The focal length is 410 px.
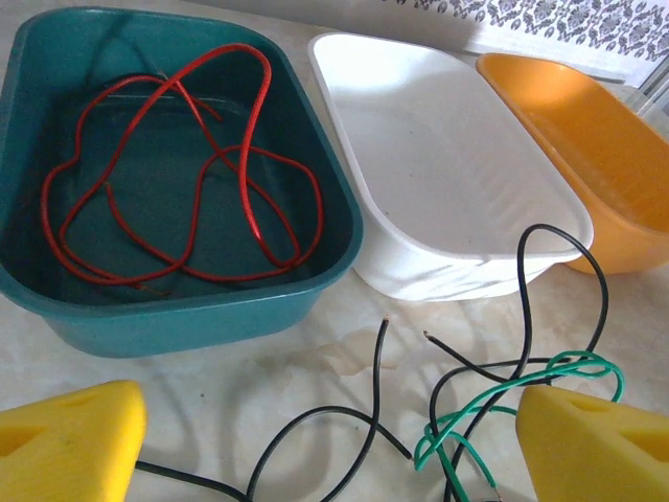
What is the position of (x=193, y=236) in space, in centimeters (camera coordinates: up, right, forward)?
(1.1, -8.2, 25.4)

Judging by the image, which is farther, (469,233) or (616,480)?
(469,233)

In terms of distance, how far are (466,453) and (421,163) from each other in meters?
0.24

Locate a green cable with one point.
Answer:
(570, 364)

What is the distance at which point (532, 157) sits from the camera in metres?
0.31

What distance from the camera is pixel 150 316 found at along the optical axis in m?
0.15

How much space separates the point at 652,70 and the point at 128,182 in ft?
2.70

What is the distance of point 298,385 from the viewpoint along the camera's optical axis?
8.55 inches

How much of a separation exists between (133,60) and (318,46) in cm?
14.0

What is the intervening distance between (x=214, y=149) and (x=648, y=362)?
0.34m

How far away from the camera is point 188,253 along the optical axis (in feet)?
0.80

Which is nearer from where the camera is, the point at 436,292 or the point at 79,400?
the point at 79,400

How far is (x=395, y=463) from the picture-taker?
0.20 metres

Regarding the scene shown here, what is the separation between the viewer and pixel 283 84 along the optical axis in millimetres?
289

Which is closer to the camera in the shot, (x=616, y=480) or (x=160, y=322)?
(x=616, y=480)

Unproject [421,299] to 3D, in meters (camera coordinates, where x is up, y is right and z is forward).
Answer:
(-0.029, 0.060, 0.263)

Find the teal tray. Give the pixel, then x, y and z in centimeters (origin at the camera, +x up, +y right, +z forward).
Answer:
[178, 319], at (-2.6, -5.9, 16.3)

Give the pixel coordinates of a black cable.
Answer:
(525,302)

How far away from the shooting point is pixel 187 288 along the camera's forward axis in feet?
0.76

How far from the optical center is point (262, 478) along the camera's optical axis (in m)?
0.19
